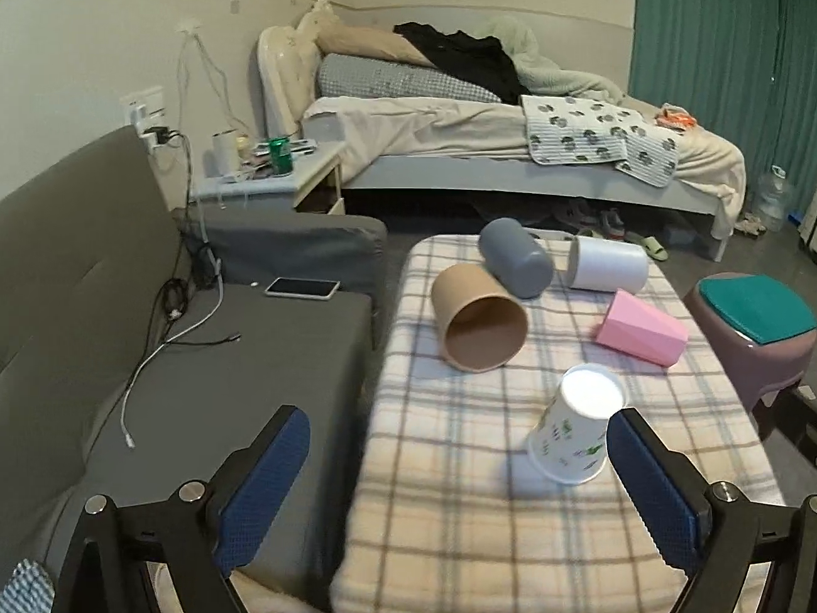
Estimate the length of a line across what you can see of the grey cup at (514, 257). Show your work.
Actual size ≈ 11.8 cm
Endpoints: (484, 227), (545, 288)
Size in the image = √((545 - 484)² + (288 - 227)²) = 86 px
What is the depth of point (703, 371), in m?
0.389
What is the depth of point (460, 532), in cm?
25.3
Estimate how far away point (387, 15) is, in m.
2.216
